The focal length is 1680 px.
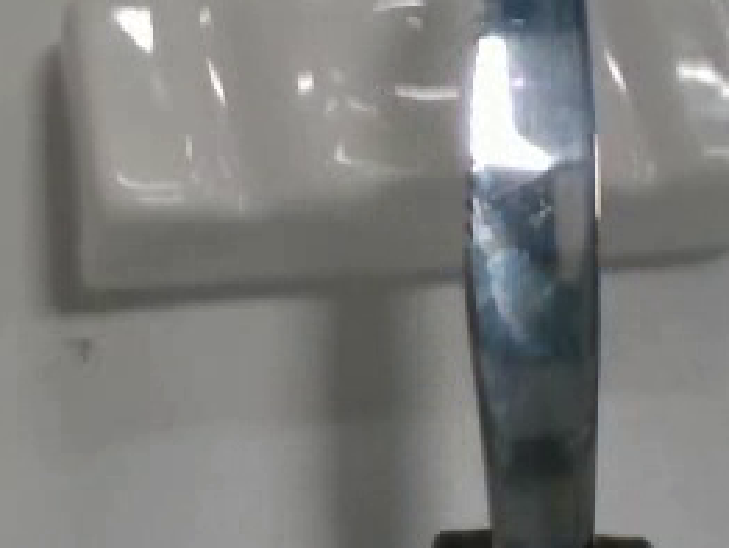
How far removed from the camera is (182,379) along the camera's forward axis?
0.245m

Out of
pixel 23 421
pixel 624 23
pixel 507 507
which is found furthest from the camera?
pixel 624 23

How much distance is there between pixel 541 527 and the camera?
0.180 metres

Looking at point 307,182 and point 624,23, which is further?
point 624,23

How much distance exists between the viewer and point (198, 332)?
249 millimetres

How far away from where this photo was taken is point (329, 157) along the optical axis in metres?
0.242

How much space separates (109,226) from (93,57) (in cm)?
2.6

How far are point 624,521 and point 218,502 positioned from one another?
61mm

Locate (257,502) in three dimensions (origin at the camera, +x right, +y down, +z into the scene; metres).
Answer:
(-0.015, 0.033, 0.240)

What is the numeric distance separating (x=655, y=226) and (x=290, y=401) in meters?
0.062

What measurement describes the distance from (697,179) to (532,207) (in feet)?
0.241

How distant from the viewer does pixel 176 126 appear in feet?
0.786

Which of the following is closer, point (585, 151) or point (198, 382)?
point (585, 151)

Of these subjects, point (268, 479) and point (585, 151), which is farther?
point (268, 479)

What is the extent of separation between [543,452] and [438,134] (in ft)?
0.246

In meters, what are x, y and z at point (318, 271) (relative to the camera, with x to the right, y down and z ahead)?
(-0.007, 0.000, 0.253)

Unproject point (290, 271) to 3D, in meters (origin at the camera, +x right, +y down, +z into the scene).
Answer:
(-0.011, 0.000, 0.251)

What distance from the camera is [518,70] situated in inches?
7.47

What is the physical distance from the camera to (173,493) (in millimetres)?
238

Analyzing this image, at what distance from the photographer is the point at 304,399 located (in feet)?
0.814

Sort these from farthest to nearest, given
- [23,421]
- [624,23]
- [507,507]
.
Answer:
[624,23] → [23,421] → [507,507]

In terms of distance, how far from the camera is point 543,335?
18.5cm
